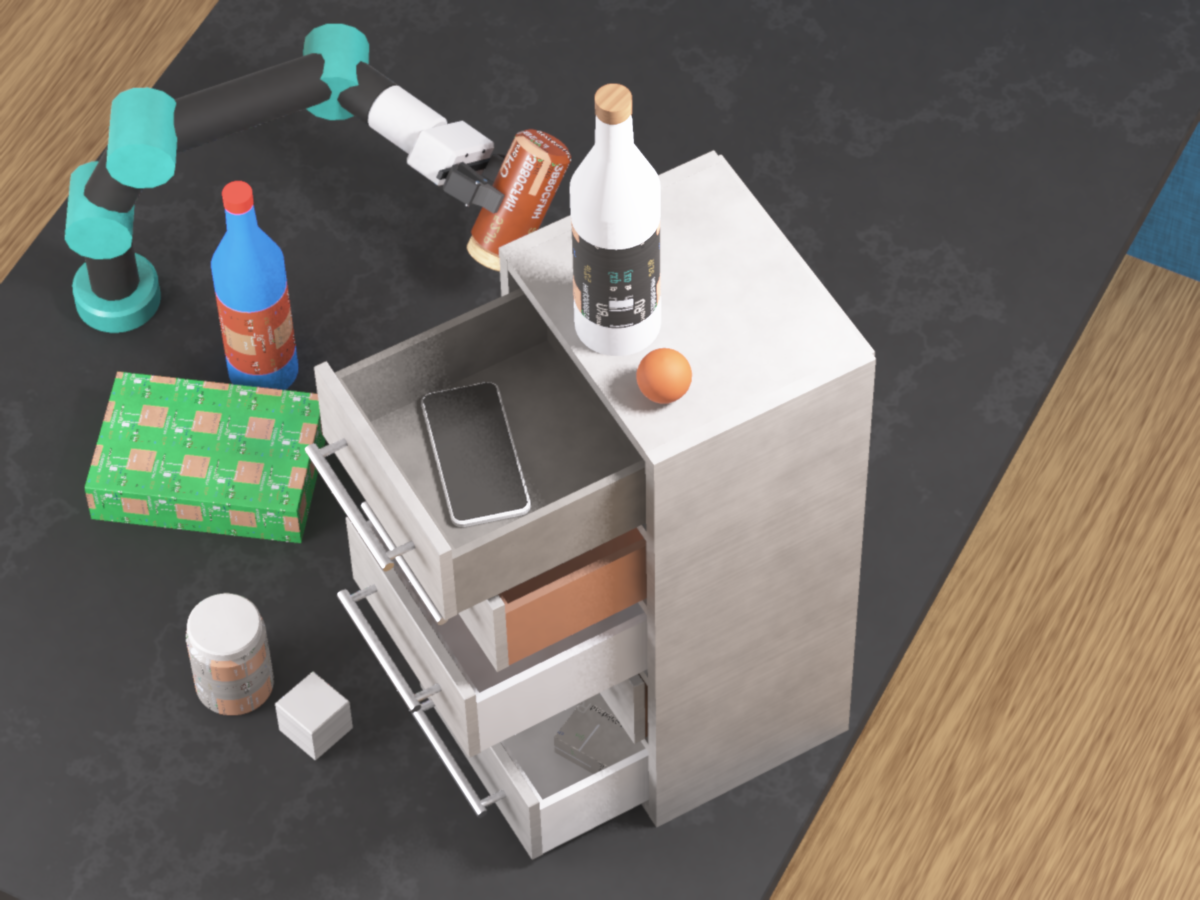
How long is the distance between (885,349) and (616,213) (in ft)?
3.239

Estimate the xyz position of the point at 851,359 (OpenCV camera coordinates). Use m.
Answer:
(0.221, -0.079, 3.256)

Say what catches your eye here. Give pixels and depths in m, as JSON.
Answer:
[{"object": "block", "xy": [314, 715], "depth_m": 3.721}, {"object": "bottle", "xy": [253, 299], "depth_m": 3.881}]

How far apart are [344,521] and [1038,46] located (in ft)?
3.350

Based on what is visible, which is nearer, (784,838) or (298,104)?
(784,838)

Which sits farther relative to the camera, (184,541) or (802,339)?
(184,541)

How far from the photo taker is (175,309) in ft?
13.425

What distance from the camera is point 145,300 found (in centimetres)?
405.7

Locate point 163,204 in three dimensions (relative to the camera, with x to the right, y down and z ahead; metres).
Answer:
(-0.492, -0.277, 4.180)

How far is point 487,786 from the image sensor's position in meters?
3.702

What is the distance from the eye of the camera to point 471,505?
10.847 feet

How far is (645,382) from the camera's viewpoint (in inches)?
126.07

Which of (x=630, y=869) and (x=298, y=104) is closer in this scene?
(x=630, y=869)

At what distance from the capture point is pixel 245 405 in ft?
12.930

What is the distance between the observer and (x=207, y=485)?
12.734 feet

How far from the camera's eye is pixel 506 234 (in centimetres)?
395.0

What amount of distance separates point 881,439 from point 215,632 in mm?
762

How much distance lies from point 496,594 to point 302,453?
68.9cm
